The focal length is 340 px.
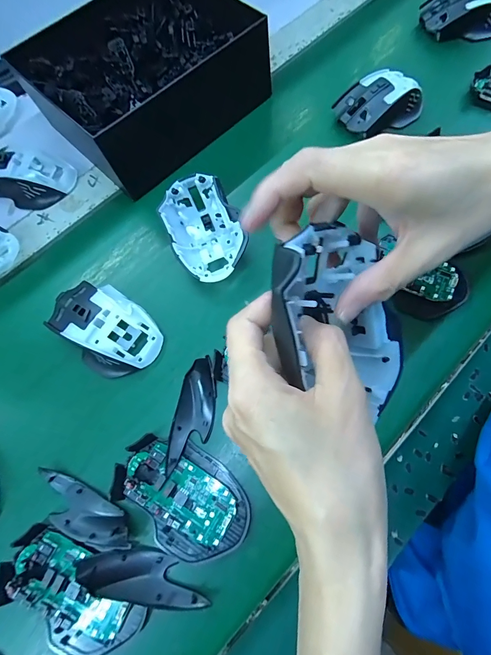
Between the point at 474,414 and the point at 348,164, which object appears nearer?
the point at 348,164

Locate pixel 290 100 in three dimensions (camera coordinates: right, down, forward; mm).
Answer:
(62, -300, 433)

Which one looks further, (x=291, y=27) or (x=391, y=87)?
(x=291, y=27)

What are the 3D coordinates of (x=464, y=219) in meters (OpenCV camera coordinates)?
(0.103, -0.051, 0.149)

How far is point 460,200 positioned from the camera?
143mm

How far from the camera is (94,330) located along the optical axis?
0.32 meters

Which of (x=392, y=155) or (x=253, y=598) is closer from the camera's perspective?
(x=392, y=155)

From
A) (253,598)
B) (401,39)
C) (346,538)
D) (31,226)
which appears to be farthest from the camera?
(401,39)

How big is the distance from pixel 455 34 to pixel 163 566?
68.1 cm

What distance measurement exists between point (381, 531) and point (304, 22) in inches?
24.11

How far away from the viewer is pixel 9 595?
27.0 centimetres

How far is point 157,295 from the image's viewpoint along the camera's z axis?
0.36 m

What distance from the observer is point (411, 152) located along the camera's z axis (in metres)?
0.14

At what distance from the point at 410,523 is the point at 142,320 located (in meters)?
0.29

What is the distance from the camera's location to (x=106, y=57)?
0.41m

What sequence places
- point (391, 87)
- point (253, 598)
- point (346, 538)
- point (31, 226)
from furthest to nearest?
point (31, 226), point (391, 87), point (253, 598), point (346, 538)

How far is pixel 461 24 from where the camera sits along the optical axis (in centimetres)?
40.4

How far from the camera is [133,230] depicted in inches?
15.27

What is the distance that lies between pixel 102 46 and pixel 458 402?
561 millimetres

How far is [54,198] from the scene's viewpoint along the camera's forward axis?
15.99 inches

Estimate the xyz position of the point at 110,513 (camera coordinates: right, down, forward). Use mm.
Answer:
(-110, 153, 293)

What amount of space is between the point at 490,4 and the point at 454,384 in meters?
0.49

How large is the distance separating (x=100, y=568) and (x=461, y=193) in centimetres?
33.9
